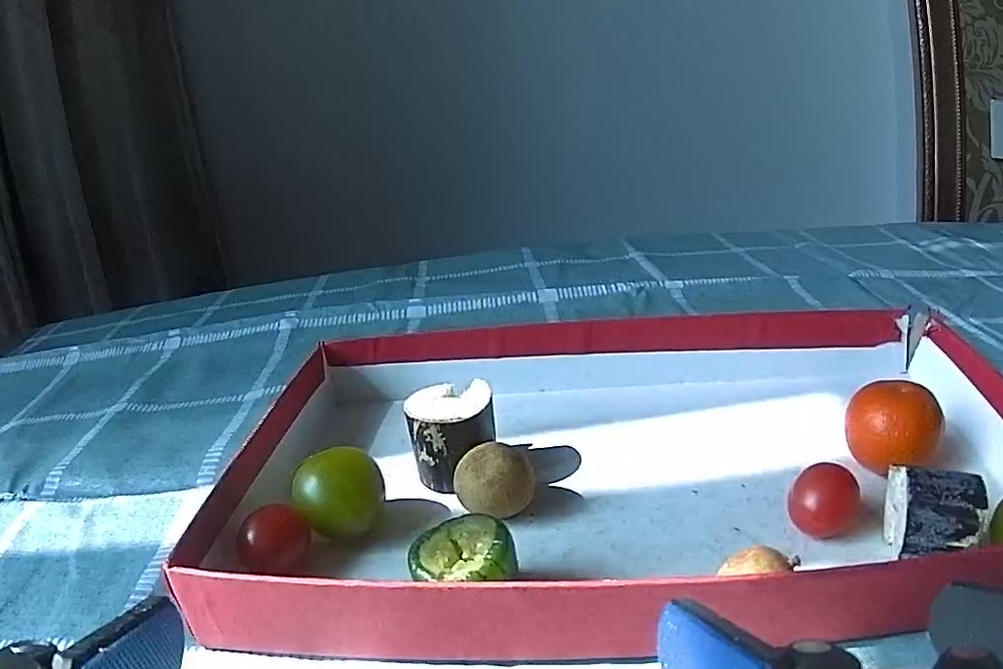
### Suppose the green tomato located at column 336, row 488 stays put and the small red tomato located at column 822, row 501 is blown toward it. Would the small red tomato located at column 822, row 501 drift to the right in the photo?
no

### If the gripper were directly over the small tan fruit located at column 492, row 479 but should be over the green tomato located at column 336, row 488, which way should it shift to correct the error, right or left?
left

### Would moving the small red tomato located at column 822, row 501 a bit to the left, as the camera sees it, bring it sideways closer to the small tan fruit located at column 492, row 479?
yes

